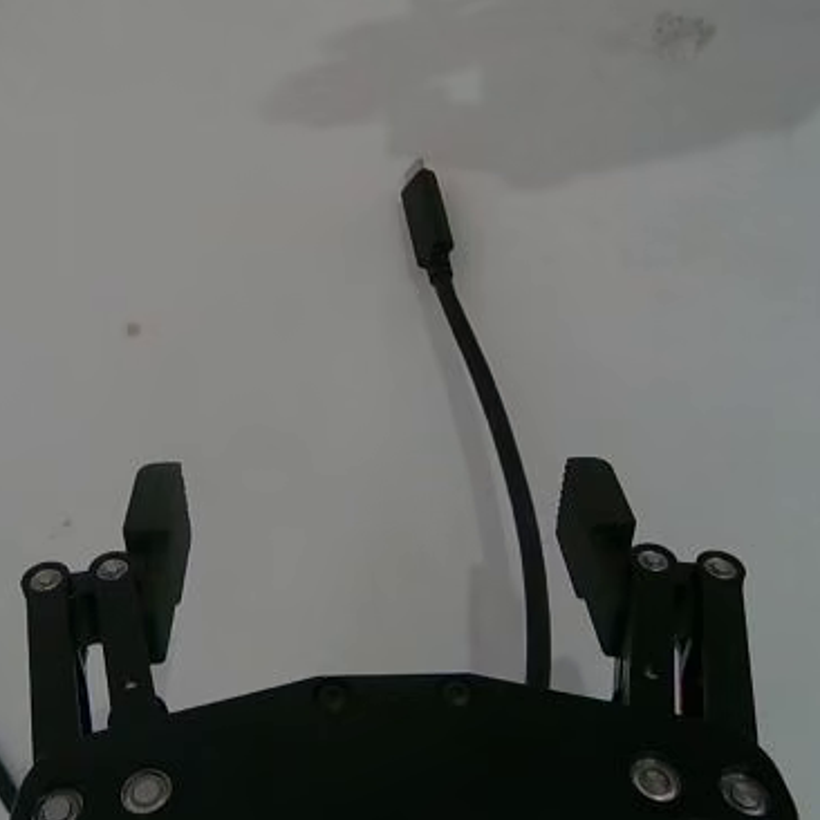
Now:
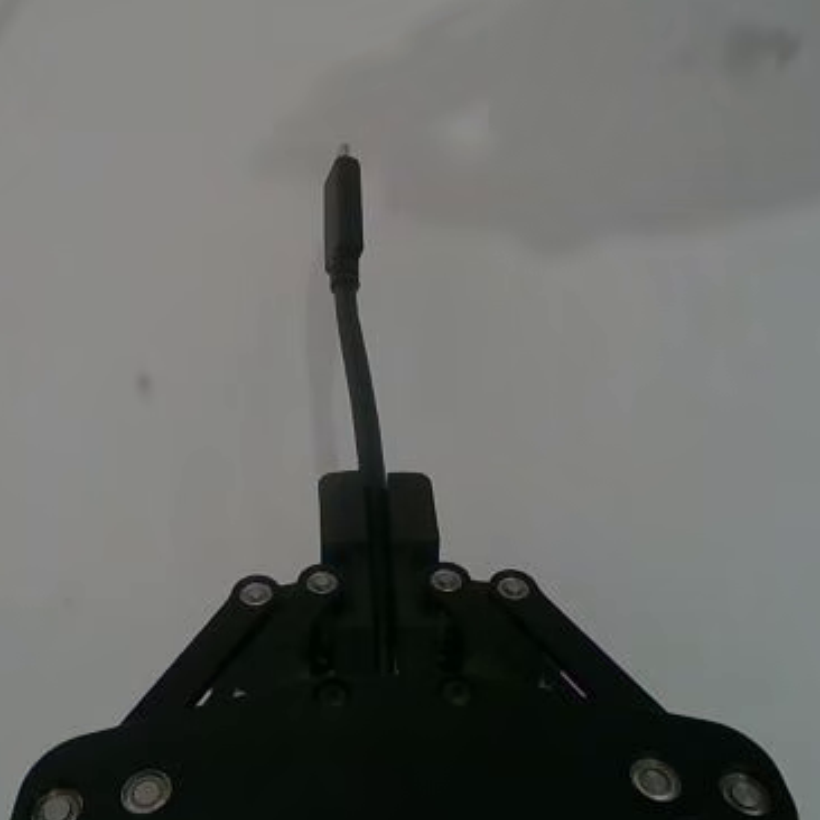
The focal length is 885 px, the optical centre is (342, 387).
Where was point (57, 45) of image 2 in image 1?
[37, 19]
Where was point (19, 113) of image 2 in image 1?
[2, 81]
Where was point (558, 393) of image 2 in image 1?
[508, 328]
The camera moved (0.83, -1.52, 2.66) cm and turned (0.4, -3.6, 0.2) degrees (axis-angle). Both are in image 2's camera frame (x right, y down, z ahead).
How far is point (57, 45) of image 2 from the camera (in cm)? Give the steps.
In image 1: (37, 19)
Lens distortion: small
Corrected for the turn = (37, 19) rotated by (-0.4, 3.6, -0.2) degrees = (98, 34)
Parallax in x = 98 - 57 = 41 px
Pixels from centre = 98 - 342 = -244 px
Depth = (focal length * move right - pixels from centre * move ahead) / parallax = (885 * 0.83 - (-244) * 2.66) / 41 = (734.55 - (-649.04)) / 41 = 1383.59 / 41 = 33.7 cm
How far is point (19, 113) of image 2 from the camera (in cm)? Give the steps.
In image 1: (2, 81)
Lens distortion: small
Corrected for the turn = (2, 81) rotated by (-0.4, 3.6, -0.2) degrees = (64, 96)
Parallax in x = 64 - 19 = 45 px
Pixels from centre = 64 - 342 = -278 px
Depth = (focal length * move right - pixels from centre * move ahead) / parallax = (885 * 0.83 - (-278) * 2.66) / 45 = (734.55 - (-739.48)) / 45 = 1474.03 / 45 = 32.8 cm
